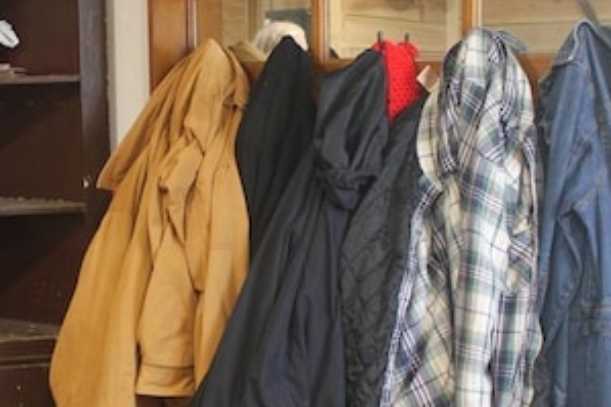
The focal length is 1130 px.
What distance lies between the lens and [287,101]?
221 centimetres

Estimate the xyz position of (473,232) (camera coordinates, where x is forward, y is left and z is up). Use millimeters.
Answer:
(1893, -273, -48)

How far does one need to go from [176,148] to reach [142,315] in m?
0.34

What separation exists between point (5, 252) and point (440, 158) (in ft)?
4.40

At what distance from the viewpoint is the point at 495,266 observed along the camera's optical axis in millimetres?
1881

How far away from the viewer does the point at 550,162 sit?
1.91m

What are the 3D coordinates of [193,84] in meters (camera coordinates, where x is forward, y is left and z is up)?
(2.28, 0.23, 0.24)

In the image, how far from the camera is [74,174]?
8.84 ft

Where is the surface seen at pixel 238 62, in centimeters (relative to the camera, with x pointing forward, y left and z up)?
(234, 14, 29)

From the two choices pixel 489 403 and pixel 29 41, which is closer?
pixel 489 403

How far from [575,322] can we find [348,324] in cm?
37

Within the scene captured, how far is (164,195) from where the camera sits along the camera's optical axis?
2.20 m

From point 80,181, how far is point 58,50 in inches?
12.5

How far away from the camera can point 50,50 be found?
270cm

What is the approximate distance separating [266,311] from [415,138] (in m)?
0.41

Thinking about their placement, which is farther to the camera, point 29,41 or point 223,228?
point 29,41

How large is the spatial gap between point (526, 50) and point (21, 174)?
131 centimetres

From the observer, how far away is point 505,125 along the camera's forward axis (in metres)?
1.95

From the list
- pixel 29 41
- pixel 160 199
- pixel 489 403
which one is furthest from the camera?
pixel 29 41

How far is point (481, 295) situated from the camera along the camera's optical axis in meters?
1.87

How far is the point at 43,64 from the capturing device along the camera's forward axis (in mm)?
2718

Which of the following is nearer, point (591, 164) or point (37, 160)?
point (591, 164)

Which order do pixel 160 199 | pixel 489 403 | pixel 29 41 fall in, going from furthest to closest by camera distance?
pixel 29 41
pixel 160 199
pixel 489 403
